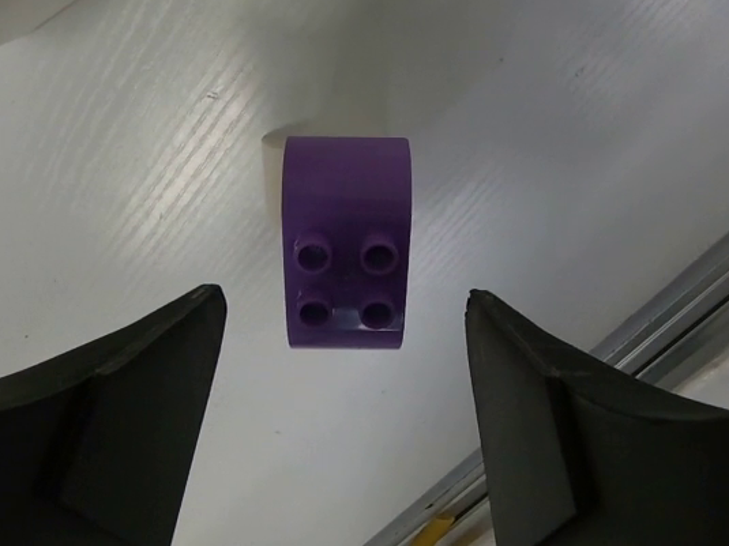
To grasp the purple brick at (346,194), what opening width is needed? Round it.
around 0.03 metres
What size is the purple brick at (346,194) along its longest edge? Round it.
around 0.05 metres
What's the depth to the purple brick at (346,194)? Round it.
around 0.13 metres
